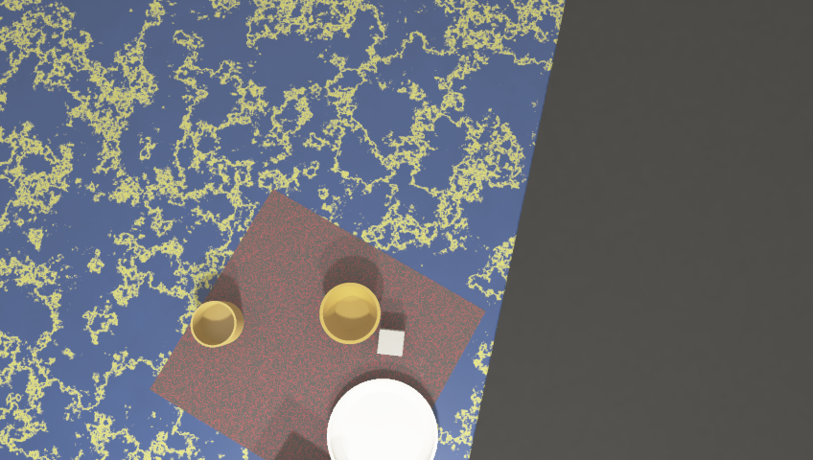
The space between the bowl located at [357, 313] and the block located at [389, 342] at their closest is 0.8 centimeters.
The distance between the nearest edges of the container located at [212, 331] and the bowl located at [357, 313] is 12.1 centimeters.
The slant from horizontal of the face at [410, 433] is 0 deg.
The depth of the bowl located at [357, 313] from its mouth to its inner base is 3.3 centimeters.
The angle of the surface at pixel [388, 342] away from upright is 90 deg.
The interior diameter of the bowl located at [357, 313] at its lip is 8.0 centimeters.
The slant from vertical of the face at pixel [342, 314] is 90 deg.
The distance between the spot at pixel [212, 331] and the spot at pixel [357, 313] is 22.1 centimeters.
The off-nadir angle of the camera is 7 deg.
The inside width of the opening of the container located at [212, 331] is 6.1 centimeters.
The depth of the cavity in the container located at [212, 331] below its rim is 3.6 centimeters.
